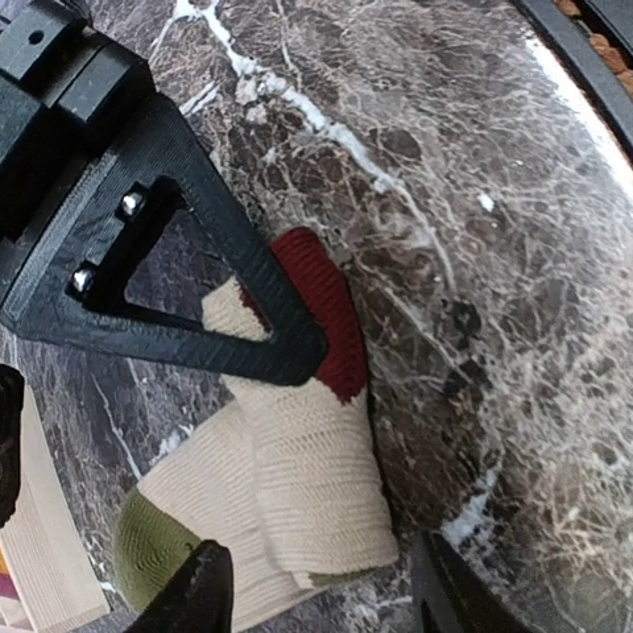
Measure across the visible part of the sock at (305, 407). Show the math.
True span ≈ 3.5 cm
Opposite edges: (248, 423), (365, 392)
Span in the image = sqrt((365 - 248)^2 + (423 - 392)^2) = 121 px
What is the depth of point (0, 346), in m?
0.301
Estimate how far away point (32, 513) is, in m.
0.220
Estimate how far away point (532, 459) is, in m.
0.108
